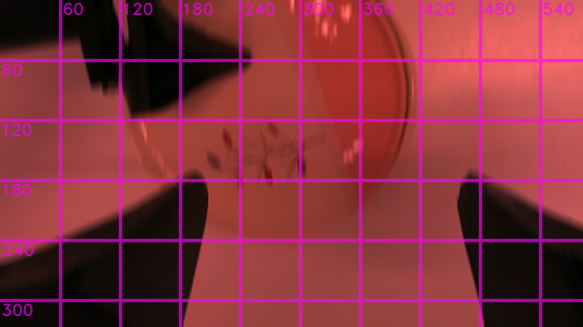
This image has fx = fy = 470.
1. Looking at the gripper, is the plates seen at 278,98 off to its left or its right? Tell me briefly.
Confirmed: left.
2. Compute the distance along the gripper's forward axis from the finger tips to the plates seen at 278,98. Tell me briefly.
The plates seen at 278,98: 15cm.
